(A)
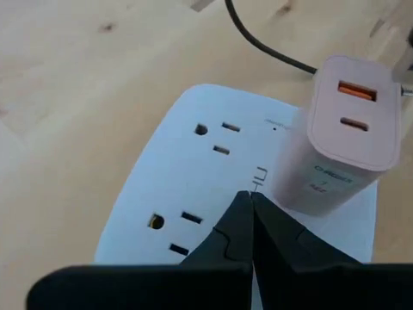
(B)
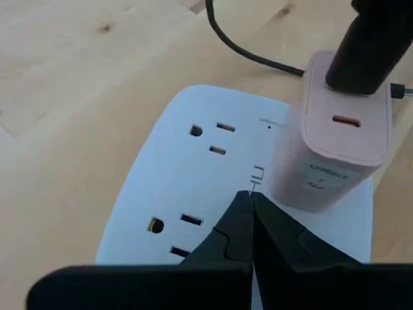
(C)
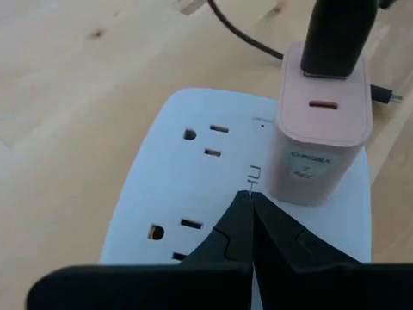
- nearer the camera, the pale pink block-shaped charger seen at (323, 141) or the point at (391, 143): The pale pink block-shaped charger seen at (323, 141).
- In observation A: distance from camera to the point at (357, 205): 10.5 cm.
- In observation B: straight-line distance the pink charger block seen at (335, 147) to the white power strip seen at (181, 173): 5.6 cm.
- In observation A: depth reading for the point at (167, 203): 10.7 cm.
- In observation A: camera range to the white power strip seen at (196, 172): 11.1 cm.
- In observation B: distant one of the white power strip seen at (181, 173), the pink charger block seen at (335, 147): The white power strip.
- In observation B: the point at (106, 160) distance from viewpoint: 15.8 cm.
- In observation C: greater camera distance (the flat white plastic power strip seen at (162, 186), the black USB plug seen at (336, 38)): The flat white plastic power strip.
